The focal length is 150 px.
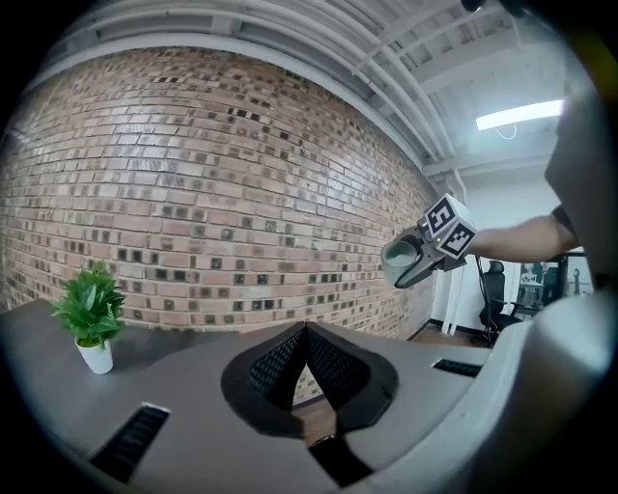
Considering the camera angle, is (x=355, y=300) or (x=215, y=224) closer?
(x=215, y=224)

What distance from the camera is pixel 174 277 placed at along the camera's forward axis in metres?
0.433

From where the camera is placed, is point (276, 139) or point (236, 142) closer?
point (236, 142)

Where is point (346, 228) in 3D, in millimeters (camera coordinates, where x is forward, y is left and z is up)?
(849, -229, 114)

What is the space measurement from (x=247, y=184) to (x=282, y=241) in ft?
0.957

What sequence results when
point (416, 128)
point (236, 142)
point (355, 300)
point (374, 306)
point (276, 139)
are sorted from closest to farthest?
point (236, 142)
point (276, 139)
point (355, 300)
point (374, 306)
point (416, 128)

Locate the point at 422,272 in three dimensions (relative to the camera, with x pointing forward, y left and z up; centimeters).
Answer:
(23.3, -21.7, -4.8)

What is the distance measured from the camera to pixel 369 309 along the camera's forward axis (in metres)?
0.997

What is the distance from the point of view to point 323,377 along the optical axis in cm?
6.9

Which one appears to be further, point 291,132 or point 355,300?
point 355,300

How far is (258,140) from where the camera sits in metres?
0.574

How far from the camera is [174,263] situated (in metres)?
0.435

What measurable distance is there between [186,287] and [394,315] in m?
1.591

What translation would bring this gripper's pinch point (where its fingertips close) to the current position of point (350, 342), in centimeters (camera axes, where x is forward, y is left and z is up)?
(-4.2, -1.5, 0.3)

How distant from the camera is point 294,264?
2.256 feet

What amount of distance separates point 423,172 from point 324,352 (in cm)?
256.5

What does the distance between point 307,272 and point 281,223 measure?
27.3cm

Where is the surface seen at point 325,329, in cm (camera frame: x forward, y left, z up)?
(9.4, -1.3, -5.8)

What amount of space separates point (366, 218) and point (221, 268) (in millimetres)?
896

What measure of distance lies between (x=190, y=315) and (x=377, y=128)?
187.4cm

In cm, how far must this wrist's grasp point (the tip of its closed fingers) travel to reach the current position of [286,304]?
61.1

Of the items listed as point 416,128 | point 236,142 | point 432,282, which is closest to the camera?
point 236,142

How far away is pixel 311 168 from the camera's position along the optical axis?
720 mm

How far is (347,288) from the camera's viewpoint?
0.868m

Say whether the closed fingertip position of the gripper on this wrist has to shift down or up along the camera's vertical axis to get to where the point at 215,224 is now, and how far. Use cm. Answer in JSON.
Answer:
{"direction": "up", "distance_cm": 14.3}

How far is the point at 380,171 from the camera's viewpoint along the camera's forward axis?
1052mm

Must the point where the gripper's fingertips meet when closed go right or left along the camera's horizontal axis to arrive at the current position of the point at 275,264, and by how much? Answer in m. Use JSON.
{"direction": "left", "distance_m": 0.150}
